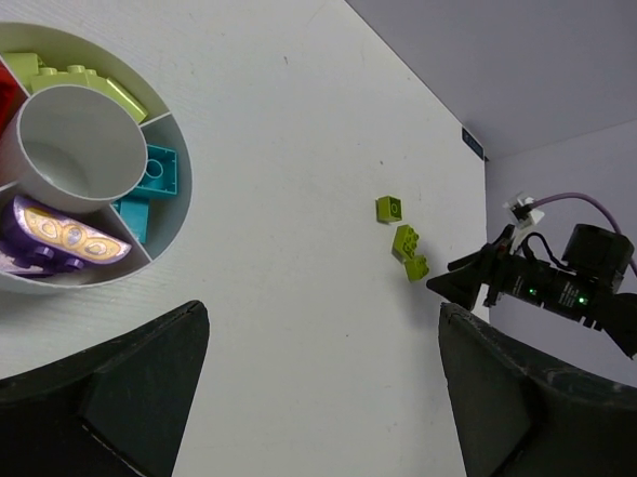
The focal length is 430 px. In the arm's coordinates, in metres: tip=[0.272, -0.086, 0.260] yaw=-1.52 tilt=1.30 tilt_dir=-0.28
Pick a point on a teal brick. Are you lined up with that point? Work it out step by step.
Teal brick: pixel (154, 174)
Going straight down, the gripper lands at: (66, 342)
Error right in the image ≈ 0.012 m
Error up in the image ≈ 0.112 m
Image right, in the arm's axes = (cos(yaw), sin(yaw)) = (cos(-1.52), sin(-1.52)) = (0.051, -0.999)
Image up, in the arm's axes = (-sin(yaw), cos(yaw)) = (0.999, 0.051)
Move = error right × image right + error up × image up = 0.012 × (0.051, -0.999) + 0.112 × (0.999, 0.051) = (0.113, -0.006) m
Target = tip + move = (0.272, -0.086) + (0.113, -0.006) = (0.385, -0.092) m
Length of the move = √(0.113² + (-0.006)²) = 0.113 m
Lined up (within 0.02 m)? 0.113 ≥ 0.02, so no
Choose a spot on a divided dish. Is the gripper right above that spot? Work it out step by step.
Divided dish: pixel (185, 184)
Going straight down, the gripper lands at: (66, 342)
Error right in the image ≈ 0.028 m
Error up in the image ≈ 0.107 m
Image right, in the arm's axes = (cos(yaw), sin(yaw)) = (cos(-1.52), sin(-1.52)) = (0.051, -0.999)
Image up, in the arm's axes = (-sin(yaw), cos(yaw)) = (0.999, 0.051)
Move = error right × image right + error up × image up = 0.028 × (0.051, -0.999) + 0.107 × (0.999, 0.051) = (0.108, -0.023) m
Target = tip + move = (0.272, -0.086) + (0.108, -0.023) = (0.380, -0.109) m
Length of the move = √(0.108² + (-0.023)²) = 0.110 m
Lined up (within 0.02 m)? 0.110 ≥ 0.02, so no
